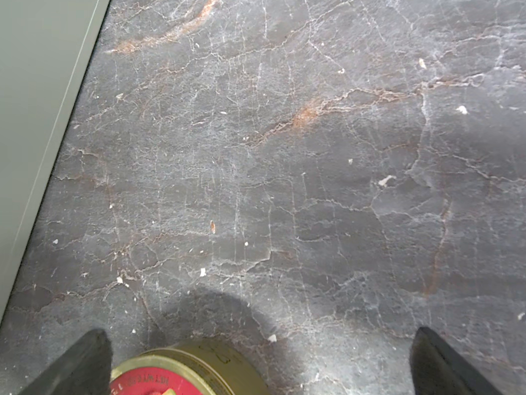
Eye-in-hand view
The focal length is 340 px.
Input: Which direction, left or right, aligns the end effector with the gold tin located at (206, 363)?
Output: left
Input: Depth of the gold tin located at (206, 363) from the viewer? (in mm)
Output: 154 millimeters
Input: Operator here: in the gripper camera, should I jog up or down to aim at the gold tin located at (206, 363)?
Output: down
